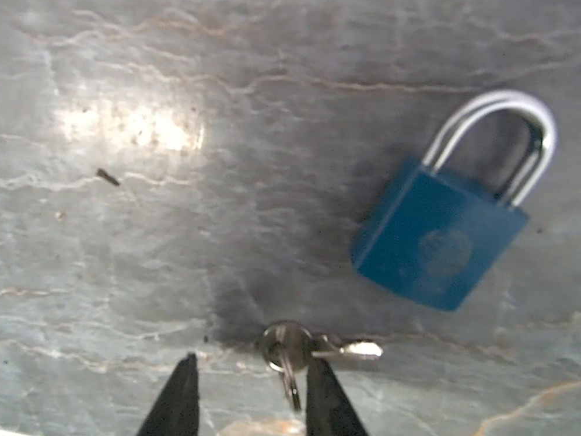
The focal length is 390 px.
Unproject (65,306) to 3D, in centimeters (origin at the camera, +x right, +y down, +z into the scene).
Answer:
(-6.2, 2.3, 10.7)

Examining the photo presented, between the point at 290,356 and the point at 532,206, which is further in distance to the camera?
the point at 290,356

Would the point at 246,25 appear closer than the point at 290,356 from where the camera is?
Yes

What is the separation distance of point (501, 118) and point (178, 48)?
0.06 metres

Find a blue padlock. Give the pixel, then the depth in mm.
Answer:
[442, 232], 78 mm

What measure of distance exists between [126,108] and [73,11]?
0.79 inches

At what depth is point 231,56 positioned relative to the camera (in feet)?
0.24

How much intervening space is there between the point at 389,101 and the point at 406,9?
0.052 feet

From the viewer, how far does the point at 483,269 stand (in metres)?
0.08

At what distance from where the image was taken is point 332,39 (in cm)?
7.0

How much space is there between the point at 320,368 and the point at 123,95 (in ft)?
0.24

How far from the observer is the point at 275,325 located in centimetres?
10.6

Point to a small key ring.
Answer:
(286, 365)

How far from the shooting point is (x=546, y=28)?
6.9 centimetres

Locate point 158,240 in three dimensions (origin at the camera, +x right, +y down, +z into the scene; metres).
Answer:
(-0.032, 0.005, 0.094)

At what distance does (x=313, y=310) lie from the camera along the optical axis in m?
0.10

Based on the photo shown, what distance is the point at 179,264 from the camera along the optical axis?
0.10 meters

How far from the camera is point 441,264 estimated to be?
0.08 meters

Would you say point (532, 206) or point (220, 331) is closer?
point (532, 206)
